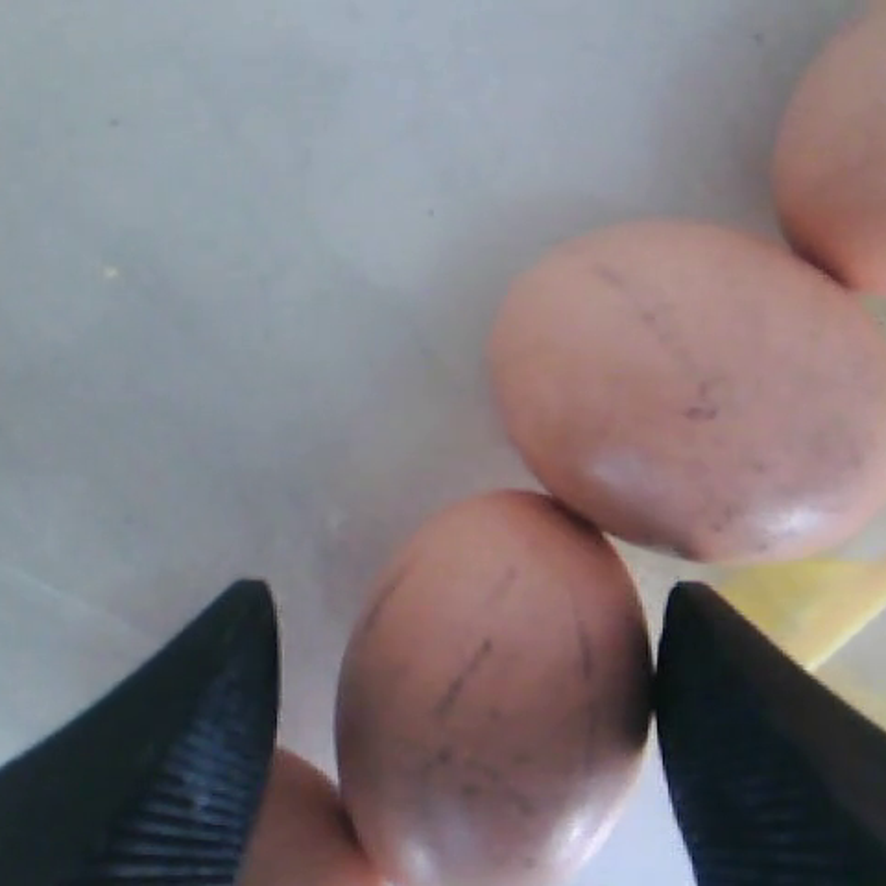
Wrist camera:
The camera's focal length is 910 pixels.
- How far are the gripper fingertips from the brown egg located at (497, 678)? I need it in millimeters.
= 17
